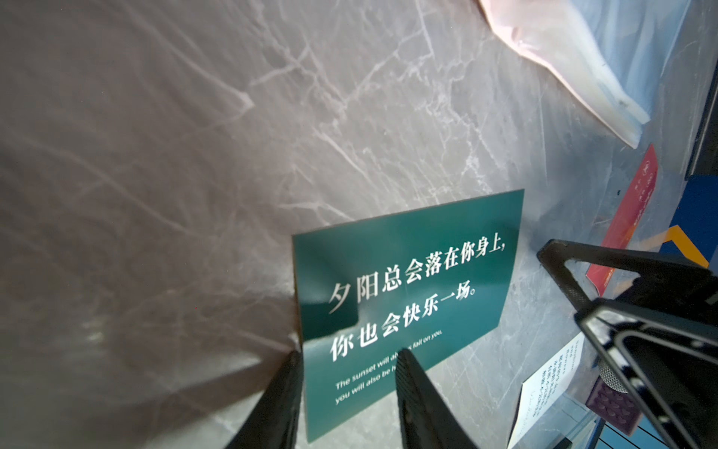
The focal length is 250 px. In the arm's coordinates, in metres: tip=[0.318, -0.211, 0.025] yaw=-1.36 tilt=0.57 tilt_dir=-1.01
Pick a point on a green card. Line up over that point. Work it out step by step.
Green card: pixel (405, 279)
Spot straight below the gripper: (338, 344)
Offset right in the image ≈ 0.035 m
Offset up in the image ≈ 0.018 m
Image right, in the arm's axes = (cos(yaw), sin(yaw)) = (cos(-1.36), sin(-1.36)) = (0.209, -0.978)
Image up, in the arm's axes = (-sin(yaw), cos(yaw)) = (0.978, 0.209)
Move = offset right * image right + offset up * image up = 0.035 * (0.209, -0.978) + 0.018 * (0.978, 0.209) = (0.025, -0.030) m
Goal = tip + move = (0.318, -0.211) + (0.025, -0.030) = (0.343, -0.241) m
Length of the move = sqrt(0.025^2 + (-0.030)^2) = 0.039 m
Lined up to begin with (within 0.02 m)? 0.039 >= 0.02, so no
